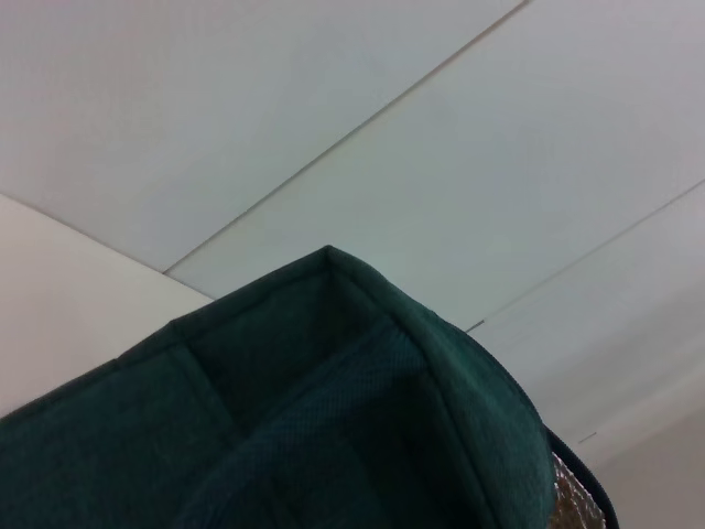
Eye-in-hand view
Do you think the spot at x=528, y=38 or the spot at x=631, y=407 is closer to the camera? spot at x=528, y=38
Do you think the spot at x=282, y=97 or the spot at x=539, y=368 is closer to the camera? spot at x=282, y=97
Do you think the spot at x=65, y=229 or the spot at x=600, y=209 is closer to the camera? spot at x=65, y=229
What's the camera depth reading for the spot at x=87, y=336 in centimetres? Roughly is fine. Number only. 39
need distance the spot at x=539, y=368 to the spot at x=282, y=97
(in centimetres) Roughly is fine. Number only. 68
